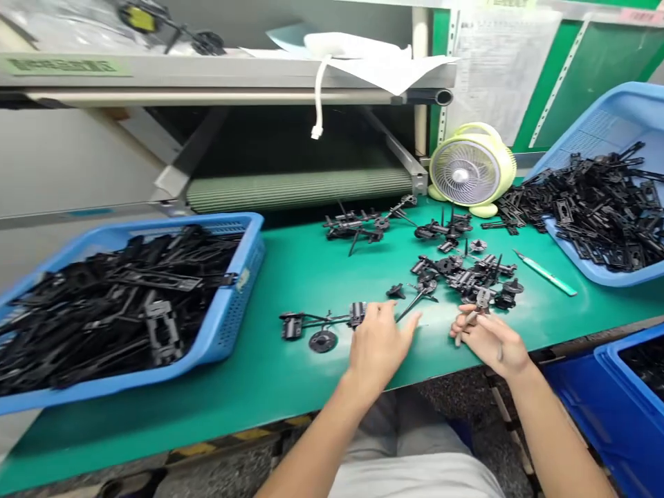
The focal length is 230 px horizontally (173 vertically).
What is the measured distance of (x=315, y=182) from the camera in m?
0.544

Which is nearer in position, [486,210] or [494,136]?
[494,136]

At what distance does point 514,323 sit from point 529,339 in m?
0.038

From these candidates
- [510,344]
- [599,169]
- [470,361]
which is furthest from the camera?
[599,169]

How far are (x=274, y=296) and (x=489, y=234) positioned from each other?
0.477 metres

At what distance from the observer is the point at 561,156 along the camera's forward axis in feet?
1.329

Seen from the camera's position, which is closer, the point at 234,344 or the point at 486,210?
the point at 234,344

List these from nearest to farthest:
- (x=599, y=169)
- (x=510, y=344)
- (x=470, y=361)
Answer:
(x=510, y=344) < (x=470, y=361) < (x=599, y=169)

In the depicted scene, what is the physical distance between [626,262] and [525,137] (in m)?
0.492

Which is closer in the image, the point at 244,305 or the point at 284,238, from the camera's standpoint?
the point at 244,305

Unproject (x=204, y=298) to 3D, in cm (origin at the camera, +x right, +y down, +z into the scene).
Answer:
(-15.5, 8.8, 41.4)

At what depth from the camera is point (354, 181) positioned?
1.680 feet

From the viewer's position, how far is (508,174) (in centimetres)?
38.1

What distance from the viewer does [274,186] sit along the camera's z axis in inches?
22.16

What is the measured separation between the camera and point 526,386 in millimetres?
216

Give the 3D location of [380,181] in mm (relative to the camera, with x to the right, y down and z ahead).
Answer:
(101, -198, 504)

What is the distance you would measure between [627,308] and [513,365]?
0.327 meters

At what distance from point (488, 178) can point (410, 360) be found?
0.488m

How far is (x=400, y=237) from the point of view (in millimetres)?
510

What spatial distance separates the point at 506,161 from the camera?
0.366 meters

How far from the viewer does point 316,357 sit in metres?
0.372

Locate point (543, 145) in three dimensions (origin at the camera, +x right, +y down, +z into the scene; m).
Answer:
(0.577, -0.409, 0.473)

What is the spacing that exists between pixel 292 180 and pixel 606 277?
0.678 metres
